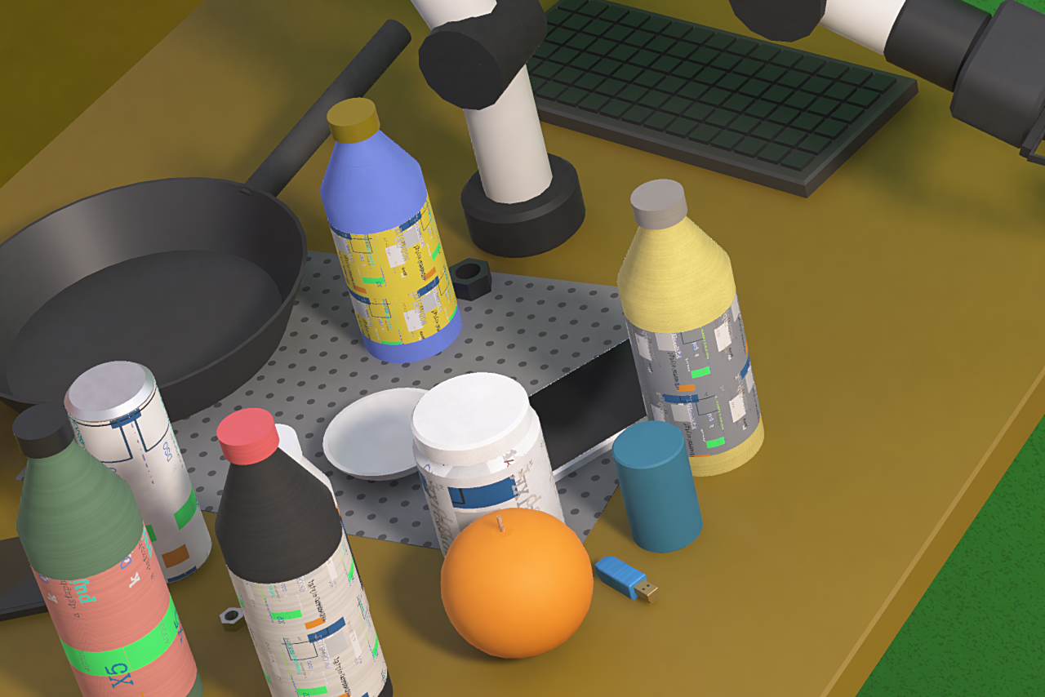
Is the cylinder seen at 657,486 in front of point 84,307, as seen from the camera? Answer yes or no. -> Yes
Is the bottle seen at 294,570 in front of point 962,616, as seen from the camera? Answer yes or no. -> Yes
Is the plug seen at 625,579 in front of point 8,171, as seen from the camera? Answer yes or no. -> Yes
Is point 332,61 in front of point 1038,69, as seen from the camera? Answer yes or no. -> No
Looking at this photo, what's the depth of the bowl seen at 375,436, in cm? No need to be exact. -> 186
